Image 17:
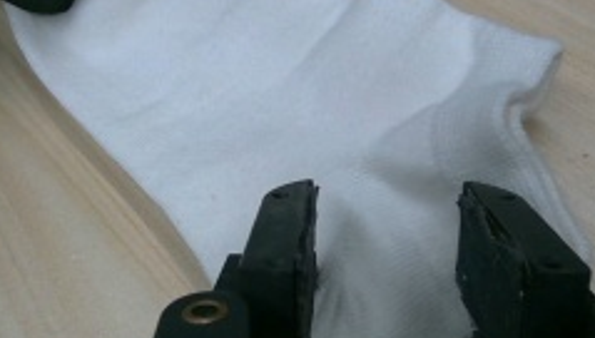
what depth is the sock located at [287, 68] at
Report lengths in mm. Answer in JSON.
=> {"answer_mm": 133}
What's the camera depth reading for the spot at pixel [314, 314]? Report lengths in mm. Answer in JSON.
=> {"answer_mm": 95}
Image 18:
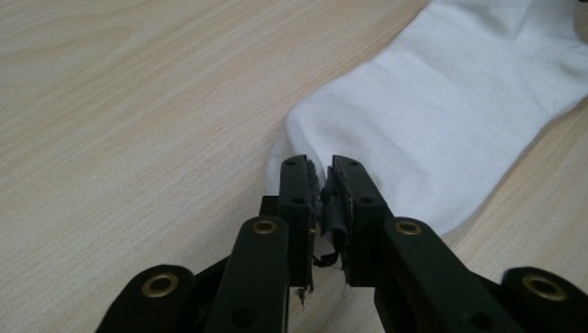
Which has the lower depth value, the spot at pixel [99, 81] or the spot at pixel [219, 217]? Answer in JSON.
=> {"answer": "spot at pixel [219, 217]"}
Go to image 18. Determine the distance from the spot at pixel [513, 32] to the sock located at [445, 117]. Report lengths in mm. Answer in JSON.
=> {"answer_mm": 70}
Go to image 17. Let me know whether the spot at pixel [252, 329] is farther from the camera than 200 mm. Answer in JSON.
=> {"answer": false}
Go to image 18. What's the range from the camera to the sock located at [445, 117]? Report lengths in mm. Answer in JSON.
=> {"answer_mm": 131}
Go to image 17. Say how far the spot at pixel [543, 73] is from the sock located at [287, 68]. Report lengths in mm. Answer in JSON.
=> {"answer_mm": 59}
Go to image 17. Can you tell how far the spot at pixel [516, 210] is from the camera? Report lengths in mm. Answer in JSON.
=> {"answer_mm": 80}
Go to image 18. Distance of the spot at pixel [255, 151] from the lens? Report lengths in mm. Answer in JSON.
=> {"answer_mm": 134}
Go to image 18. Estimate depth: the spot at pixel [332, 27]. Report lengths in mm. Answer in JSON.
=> {"answer_mm": 170}
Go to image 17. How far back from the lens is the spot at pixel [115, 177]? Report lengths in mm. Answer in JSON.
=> {"answer_mm": 143}
